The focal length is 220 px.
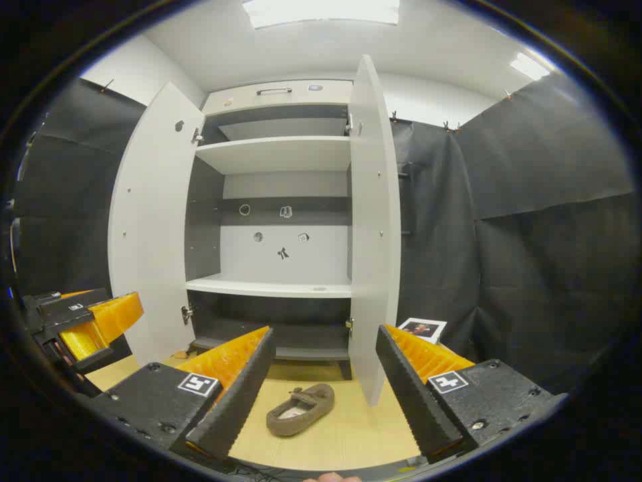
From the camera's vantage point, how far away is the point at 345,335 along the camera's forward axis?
1.945 ft

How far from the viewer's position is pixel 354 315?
1.415 ft

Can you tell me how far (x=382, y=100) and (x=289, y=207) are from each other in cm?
57.7

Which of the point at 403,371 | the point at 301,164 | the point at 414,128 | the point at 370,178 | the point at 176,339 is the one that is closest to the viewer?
the point at 403,371

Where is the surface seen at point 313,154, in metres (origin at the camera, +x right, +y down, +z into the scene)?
(-0.023, -0.305, 0.622)

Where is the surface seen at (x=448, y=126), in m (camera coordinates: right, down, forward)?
(0.851, -0.877, 1.046)

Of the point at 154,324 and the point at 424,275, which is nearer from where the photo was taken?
the point at 154,324

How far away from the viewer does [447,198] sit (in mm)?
1025

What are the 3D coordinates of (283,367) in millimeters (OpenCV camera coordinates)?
(-113, 437, 540)

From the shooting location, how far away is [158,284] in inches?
15.28

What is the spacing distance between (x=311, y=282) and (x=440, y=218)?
797 mm

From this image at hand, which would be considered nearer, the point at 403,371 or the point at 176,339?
the point at 403,371

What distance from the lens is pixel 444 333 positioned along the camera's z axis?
1024 millimetres

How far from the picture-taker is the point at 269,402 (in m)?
0.367

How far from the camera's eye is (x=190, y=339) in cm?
46.3

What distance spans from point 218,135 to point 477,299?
1588mm

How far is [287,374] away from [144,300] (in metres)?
0.450

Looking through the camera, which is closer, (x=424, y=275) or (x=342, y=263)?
(x=342, y=263)

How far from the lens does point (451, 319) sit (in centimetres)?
101.7

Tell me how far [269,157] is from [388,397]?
85.8cm

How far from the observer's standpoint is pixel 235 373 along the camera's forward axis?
8.1 cm

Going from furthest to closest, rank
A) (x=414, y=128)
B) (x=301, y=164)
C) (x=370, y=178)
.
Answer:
(x=414, y=128) > (x=301, y=164) > (x=370, y=178)

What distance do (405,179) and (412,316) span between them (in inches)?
33.82
